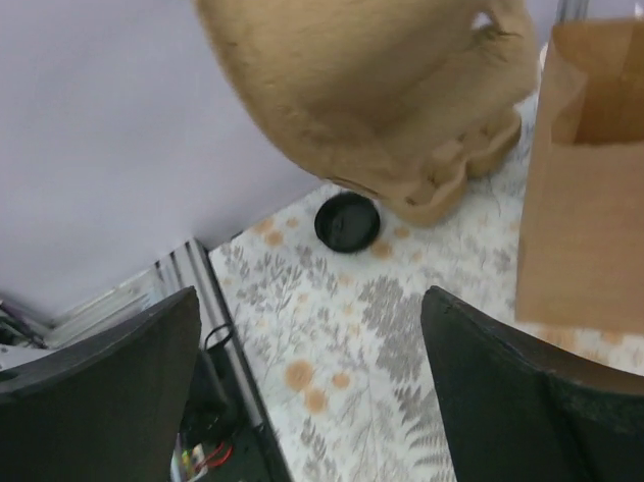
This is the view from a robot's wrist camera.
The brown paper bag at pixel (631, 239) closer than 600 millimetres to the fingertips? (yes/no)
Yes
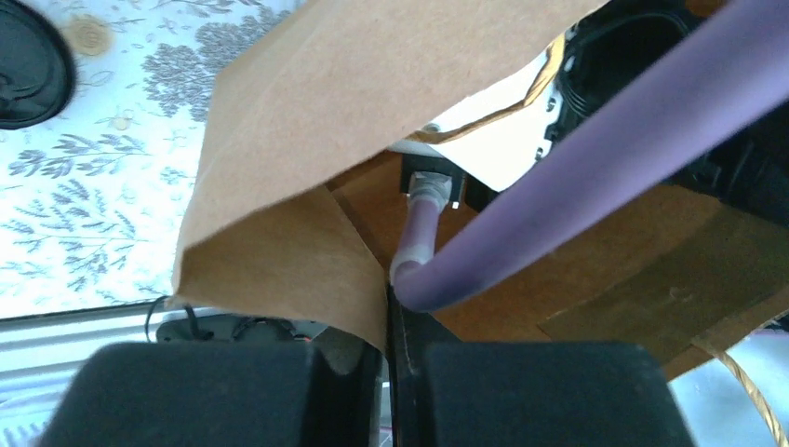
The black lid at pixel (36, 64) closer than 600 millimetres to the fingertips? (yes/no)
Yes
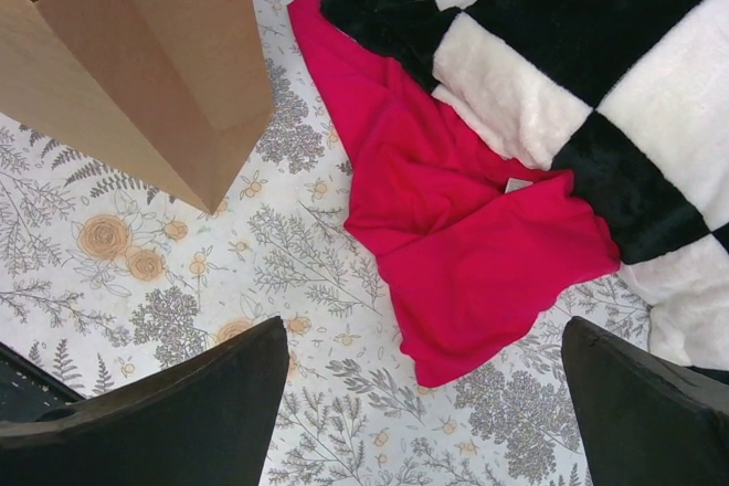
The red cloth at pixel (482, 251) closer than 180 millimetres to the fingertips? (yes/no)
No
